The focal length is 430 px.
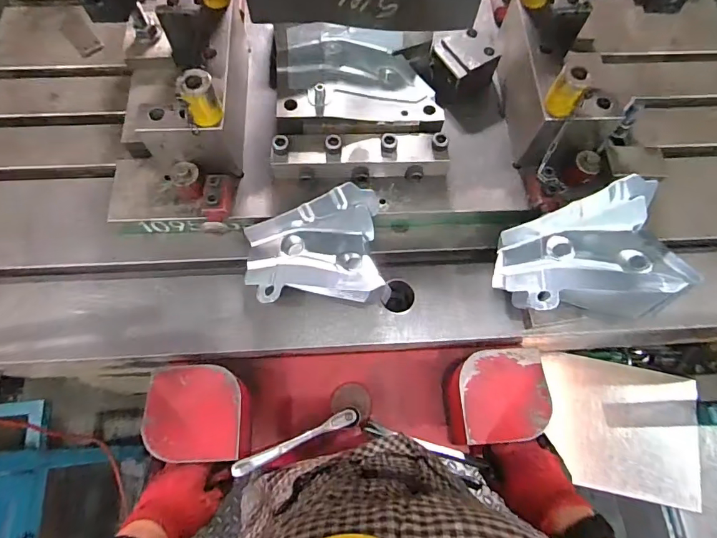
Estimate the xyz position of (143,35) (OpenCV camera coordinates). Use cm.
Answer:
(-33.7, -36.5, 66.9)

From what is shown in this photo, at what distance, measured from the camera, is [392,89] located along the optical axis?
63.3 cm

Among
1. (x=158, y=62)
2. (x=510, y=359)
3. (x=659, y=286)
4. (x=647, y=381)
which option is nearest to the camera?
(x=659, y=286)

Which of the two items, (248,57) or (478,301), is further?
(248,57)

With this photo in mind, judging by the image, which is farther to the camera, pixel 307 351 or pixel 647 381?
pixel 647 381

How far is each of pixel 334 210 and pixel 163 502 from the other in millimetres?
397

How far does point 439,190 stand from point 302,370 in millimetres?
333

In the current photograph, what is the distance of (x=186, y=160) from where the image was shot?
1.915 feet

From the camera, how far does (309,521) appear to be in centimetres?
28.9

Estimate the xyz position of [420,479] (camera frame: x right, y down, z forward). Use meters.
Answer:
(0.065, 0.222, 0.451)

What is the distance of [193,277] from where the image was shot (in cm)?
62.2

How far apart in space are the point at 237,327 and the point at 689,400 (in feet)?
2.559

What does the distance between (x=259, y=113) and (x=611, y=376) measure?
0.791m

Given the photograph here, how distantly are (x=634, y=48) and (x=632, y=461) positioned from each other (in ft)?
2.485

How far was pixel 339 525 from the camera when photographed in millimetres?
279

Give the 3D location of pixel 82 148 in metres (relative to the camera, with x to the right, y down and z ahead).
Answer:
(-0.442, -0.193, 0.683)

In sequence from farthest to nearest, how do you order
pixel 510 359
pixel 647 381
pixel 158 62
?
pixel 647 381
pixel 158 62
pixel 510 359

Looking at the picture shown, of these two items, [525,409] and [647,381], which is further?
[647,381]

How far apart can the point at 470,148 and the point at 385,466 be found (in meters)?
0.466

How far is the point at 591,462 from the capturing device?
0.778 m

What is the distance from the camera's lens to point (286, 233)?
0.608 metres

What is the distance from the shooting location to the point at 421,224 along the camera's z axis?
0.662 m

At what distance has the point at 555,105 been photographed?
1.780 ft
